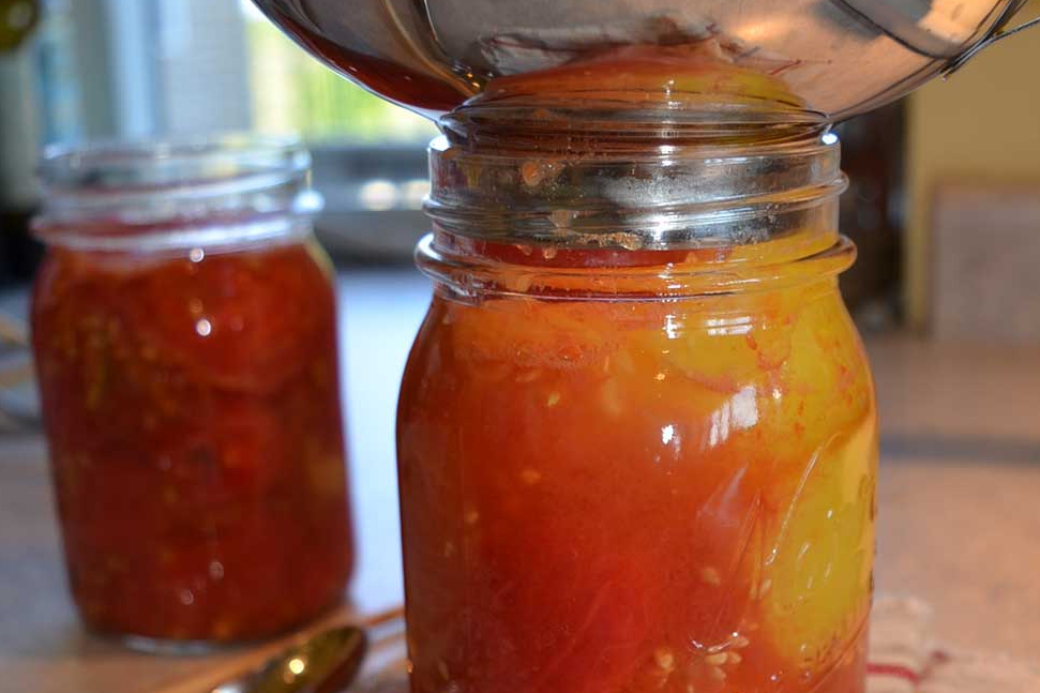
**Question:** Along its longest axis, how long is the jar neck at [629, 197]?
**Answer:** I'd say 87 millimeters.

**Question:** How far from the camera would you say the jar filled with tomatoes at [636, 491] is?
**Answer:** 437 millimeters.

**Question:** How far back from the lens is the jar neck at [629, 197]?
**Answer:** The camera is 429 millimeters from the jar neck at [629, 197].

